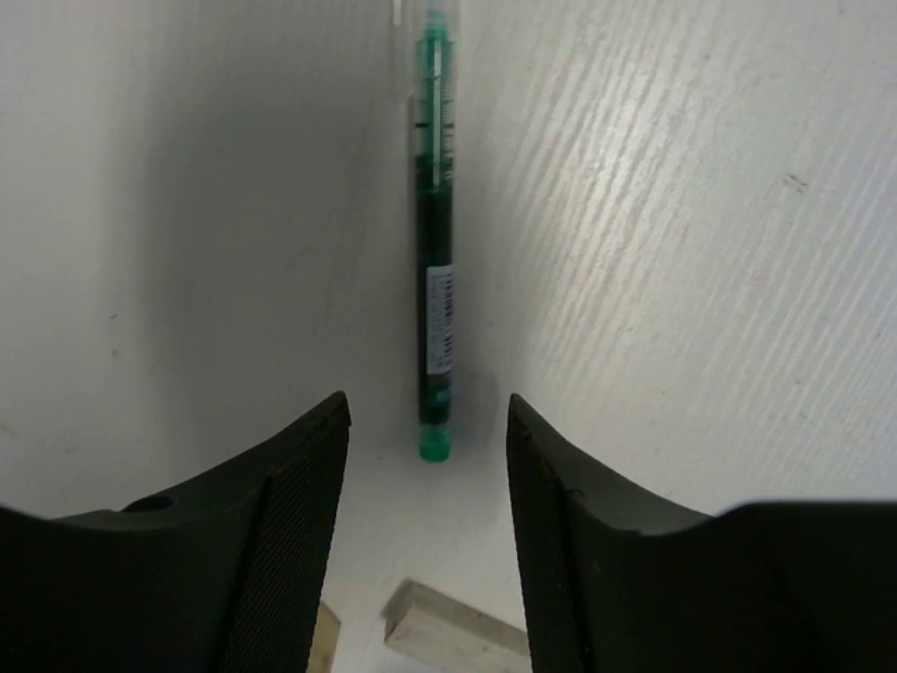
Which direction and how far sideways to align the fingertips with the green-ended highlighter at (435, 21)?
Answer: Right by 0.003 meters.
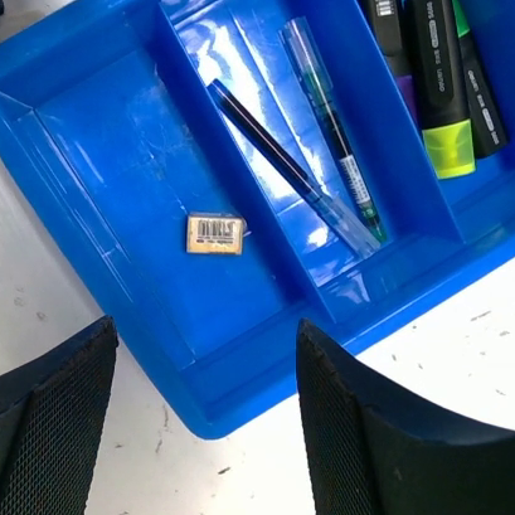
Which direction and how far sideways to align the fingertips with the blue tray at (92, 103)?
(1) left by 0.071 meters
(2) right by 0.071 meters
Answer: 1
